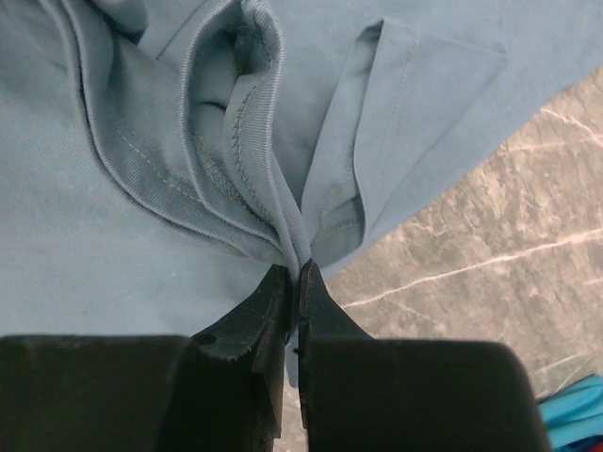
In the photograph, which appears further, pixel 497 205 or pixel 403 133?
pixel 497 205

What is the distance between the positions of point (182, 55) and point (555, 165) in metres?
0.245

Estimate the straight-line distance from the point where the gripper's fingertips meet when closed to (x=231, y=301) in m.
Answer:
0.081

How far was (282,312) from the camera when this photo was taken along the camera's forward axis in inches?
3.98

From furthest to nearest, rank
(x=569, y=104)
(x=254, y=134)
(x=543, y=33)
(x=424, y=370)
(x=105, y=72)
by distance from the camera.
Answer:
(x=569, y=104) > (x=543, y=33) > (x=105, y=72) > (x=254, y=134) > (x=424, y=370)

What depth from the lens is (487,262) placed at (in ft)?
0.857

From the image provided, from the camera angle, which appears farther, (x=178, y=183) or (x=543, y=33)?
(x=543, y=33)

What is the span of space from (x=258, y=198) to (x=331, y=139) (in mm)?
78

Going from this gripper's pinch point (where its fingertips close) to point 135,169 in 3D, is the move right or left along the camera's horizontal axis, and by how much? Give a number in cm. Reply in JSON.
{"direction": "left", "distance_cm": 7.2}

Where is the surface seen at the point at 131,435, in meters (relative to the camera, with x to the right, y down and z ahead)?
(-0.014, 0.017, 0.029)

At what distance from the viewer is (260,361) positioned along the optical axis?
0.204 ft

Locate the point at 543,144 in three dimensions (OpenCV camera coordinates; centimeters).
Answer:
(15.6, -5.3, 24.4)

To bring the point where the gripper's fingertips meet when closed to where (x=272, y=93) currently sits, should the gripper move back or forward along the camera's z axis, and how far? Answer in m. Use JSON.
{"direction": "back", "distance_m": 0.026}

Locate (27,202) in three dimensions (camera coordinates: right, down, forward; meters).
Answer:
(-0.139, -0.010, 0.181)

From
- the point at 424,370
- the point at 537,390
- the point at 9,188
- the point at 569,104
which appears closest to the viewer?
the point at 424,370

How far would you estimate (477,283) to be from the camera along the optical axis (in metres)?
0.264

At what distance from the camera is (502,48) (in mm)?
211

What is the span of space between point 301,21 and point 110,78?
0.094 m

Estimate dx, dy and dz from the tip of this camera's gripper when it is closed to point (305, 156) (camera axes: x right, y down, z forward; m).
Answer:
(0.003, -0.055, 0.054)

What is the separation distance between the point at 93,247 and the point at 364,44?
0.580 feet

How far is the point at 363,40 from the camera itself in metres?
0.190

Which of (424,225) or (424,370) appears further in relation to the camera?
(424,225)

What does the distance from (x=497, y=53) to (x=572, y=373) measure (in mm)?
277

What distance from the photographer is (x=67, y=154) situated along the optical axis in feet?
0.585

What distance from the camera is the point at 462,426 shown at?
0.094 ft

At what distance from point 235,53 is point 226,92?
18 mm

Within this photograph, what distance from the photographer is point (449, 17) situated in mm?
198
